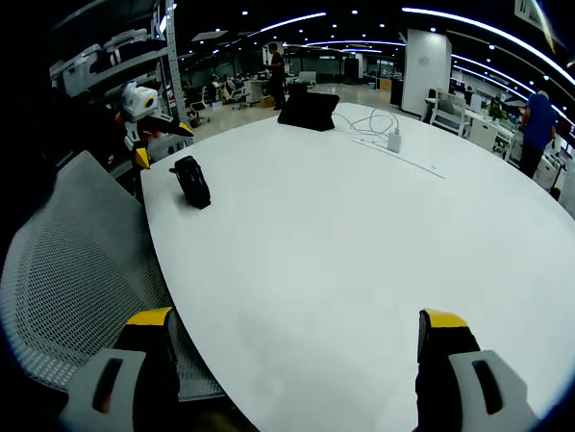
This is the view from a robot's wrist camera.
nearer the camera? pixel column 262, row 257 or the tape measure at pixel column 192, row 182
Pixel column 262, row 257.
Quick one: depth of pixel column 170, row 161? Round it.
~0.59 m.
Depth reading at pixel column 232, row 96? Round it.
~4.70 m.
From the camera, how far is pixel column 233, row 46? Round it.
~4.52 m.
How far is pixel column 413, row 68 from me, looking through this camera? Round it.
~3.48 m.
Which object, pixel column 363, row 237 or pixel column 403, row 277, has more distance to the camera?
Pixel column 363, row 237.
